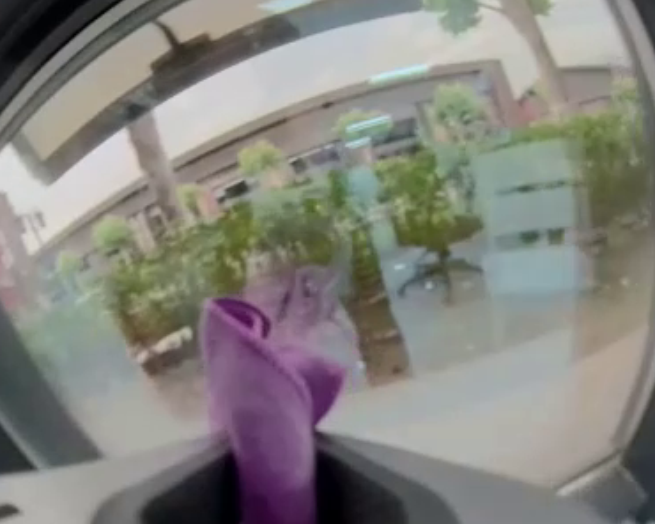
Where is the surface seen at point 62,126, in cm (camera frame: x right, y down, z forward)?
(-46.0, -27.7, 32.7)

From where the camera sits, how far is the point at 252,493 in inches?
2.67

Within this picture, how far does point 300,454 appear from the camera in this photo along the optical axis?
0.241 ft

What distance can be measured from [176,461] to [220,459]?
0.014 meters

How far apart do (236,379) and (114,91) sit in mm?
524

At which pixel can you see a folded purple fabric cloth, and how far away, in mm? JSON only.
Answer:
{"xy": [269, 423], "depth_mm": 74}

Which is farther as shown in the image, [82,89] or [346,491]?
[82,89]

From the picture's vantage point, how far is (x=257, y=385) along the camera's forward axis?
0.079m

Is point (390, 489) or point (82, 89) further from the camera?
point (82, 89)

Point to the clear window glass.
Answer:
(496,241)

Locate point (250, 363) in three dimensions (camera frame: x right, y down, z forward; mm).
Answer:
(-25, 34, 83)

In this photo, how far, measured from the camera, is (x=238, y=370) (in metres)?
0.082

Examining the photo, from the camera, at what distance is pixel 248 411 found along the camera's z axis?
7.5 cm

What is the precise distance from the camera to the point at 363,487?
0.060 m

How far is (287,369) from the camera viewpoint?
85 mm

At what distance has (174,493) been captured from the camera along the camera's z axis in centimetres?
4.6

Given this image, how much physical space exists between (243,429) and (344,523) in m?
0.047
